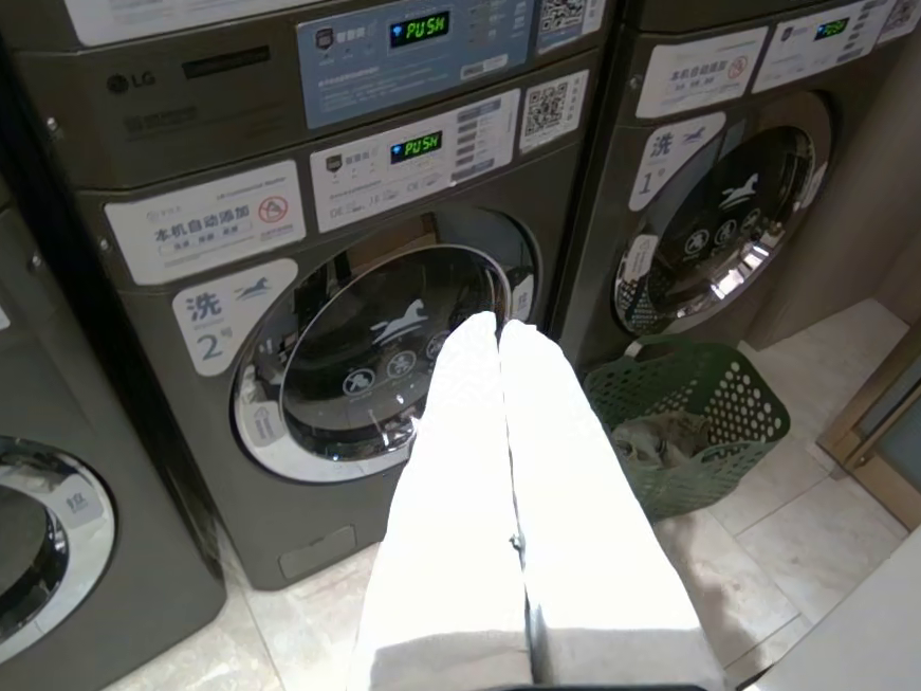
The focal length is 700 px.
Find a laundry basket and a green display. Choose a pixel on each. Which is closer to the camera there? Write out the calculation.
Laundry basket: pixel (703, 382), depth ≈ 159.0 cm
Green display: pixel (426, 144), depth ≈ 81.3 cm
Comparison: 81.3 < 159.0
Answer: green display
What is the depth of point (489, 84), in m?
0.804
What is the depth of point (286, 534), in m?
1.294
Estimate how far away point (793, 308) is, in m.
1.826
